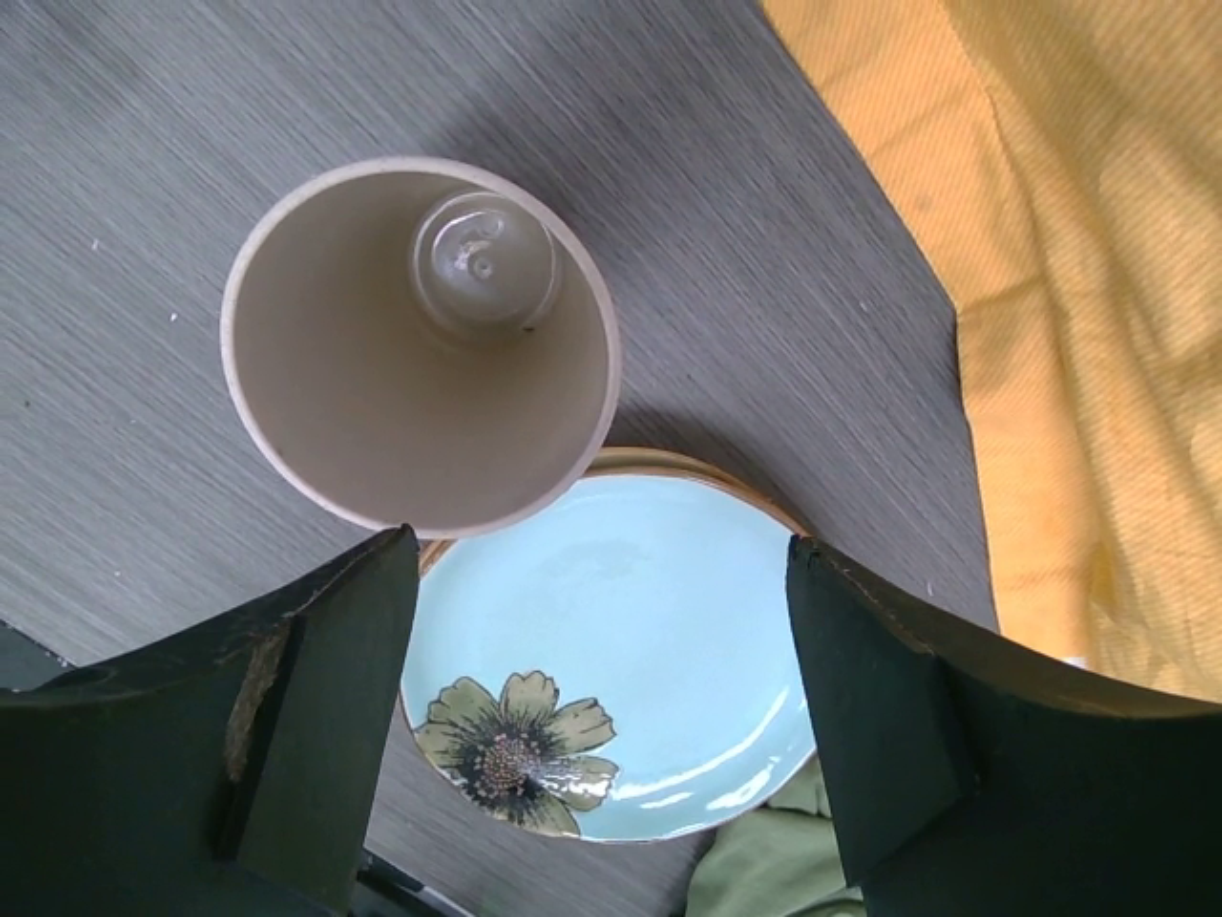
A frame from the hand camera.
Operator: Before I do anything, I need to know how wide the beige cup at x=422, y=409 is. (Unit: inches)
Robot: 3.3 in
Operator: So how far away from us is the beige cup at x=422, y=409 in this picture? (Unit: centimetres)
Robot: 22.6 cm
